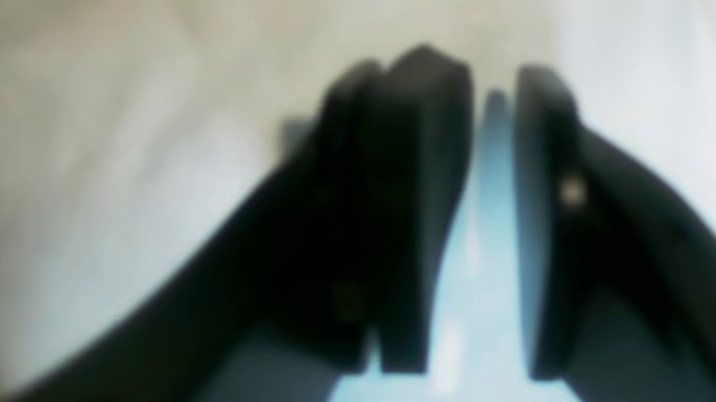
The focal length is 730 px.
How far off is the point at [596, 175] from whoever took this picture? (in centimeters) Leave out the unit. 8.6
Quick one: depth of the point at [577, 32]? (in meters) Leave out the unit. 0.170
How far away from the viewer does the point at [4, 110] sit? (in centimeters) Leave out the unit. 18.1
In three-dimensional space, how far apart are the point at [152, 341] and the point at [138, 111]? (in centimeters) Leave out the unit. 11.8
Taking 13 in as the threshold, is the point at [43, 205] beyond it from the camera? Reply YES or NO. NO
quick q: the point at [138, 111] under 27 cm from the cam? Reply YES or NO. YES
